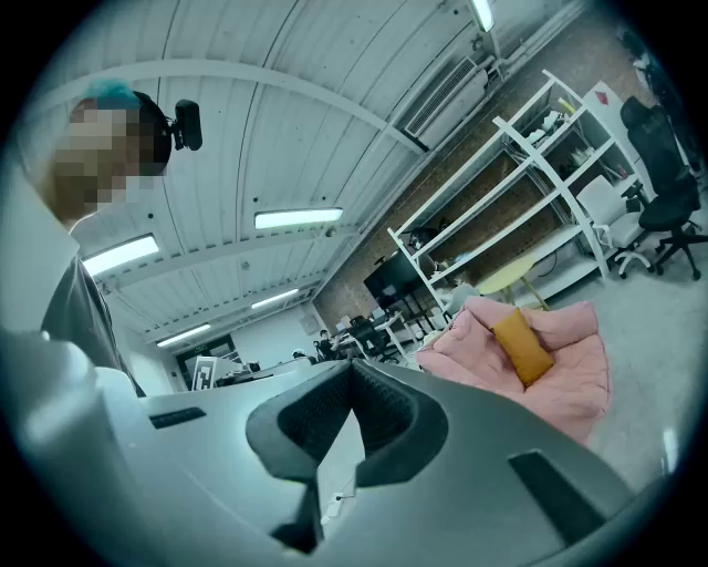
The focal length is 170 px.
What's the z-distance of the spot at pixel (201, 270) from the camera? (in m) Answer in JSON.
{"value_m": 2.03}
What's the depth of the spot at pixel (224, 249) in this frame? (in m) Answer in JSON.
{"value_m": 1.92}
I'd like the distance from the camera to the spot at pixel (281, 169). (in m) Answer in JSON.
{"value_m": 1.56}
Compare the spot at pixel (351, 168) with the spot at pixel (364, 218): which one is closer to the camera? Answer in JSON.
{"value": "spot at pixel (351, 168)"}
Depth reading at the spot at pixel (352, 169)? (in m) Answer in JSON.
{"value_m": 2.13}
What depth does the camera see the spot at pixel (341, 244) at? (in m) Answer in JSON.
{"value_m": 4.14}
